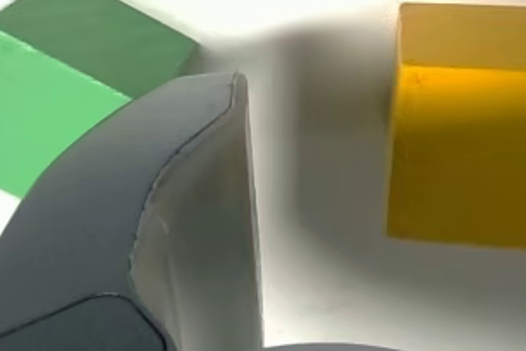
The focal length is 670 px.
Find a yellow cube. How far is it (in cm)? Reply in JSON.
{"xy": [509, 90], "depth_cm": 12.4}
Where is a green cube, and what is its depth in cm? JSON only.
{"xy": [66, 54], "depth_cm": 14.5}
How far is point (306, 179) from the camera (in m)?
0.19
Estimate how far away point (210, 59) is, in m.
0.18
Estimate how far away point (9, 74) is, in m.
0.14
